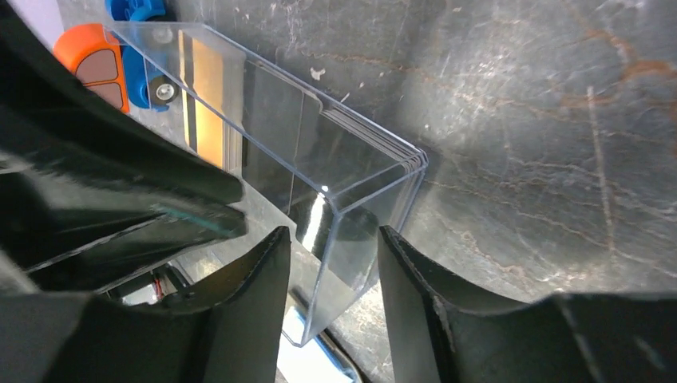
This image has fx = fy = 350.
Operator: Is the spot at pixel (79,80) or is the spot at pixel (328,331) the farther one from the camera?
Robot: Looks like the spot at pixel (328,331).
Operator: Where along the depth axis is the spot at pixel (446,274), counting from the camera?
Robot: Looks like 0.091 m.
Operator: Can you measure the spot at pixel (316,53) to the spot at pixel (446,274)?
Robot: I'd say 0.134 m.
Operator: Length of the straight line joining the spot at pixel (79,80) and the spot at pixel (328,331)?
Robot: 0.219 m or so.
